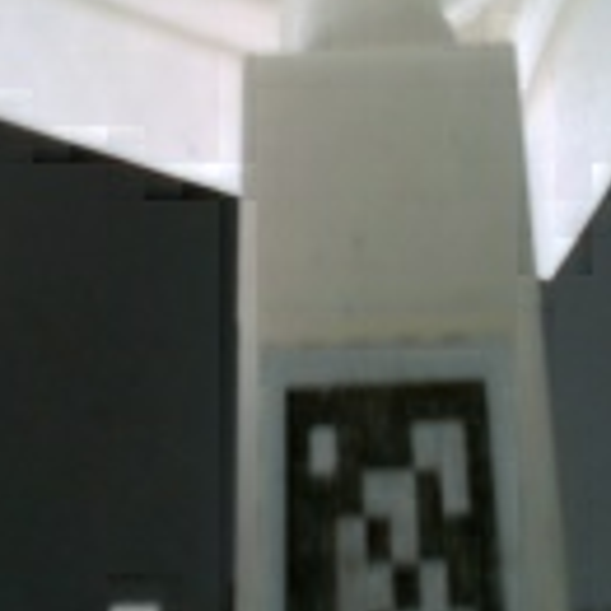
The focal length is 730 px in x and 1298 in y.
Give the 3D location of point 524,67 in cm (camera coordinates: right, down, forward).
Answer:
(3.8, -2.3, 12.5)

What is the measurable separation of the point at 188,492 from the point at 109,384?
0.147 ft

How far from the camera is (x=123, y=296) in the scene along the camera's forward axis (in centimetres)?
20.7

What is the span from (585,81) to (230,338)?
118 mm

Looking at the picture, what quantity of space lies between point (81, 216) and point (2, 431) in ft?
0.250

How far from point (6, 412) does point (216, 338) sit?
74 mm

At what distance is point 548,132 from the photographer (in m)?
0.130

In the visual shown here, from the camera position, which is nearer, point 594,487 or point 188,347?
point 188,347

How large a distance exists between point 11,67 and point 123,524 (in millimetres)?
165

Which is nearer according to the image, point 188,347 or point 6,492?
point 188,347

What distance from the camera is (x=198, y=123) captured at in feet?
0.431

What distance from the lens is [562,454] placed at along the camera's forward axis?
246mm

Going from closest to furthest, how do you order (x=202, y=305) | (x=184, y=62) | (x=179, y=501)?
(x=184, y=62), (x=202, y=305), (x=179, y=501)

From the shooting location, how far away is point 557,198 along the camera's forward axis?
139 millimetres

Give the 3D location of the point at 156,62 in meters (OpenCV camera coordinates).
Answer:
(-0.025, -0.023, 0.126)

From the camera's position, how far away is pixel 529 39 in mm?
123

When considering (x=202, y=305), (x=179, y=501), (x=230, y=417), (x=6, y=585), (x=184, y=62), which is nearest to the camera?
(x=184, y=62)

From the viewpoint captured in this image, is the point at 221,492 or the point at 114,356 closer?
the point at 114,356

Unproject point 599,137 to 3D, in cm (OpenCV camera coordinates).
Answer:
(5.3, -1.7, 13.1)

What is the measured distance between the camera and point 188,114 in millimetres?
130

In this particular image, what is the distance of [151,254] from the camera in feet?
0.649

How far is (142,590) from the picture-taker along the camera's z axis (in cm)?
30.6
